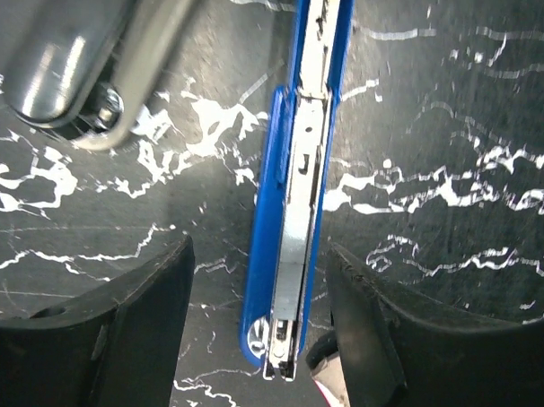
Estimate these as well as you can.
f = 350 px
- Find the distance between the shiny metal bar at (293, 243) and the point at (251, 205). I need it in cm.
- 3.7 cm
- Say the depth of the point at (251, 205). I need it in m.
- 0.188 m
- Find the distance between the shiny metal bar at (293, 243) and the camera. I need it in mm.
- 163 mm
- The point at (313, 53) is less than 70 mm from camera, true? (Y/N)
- N
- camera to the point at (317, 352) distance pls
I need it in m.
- 0.205 m
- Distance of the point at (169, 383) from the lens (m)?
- 0.114 m
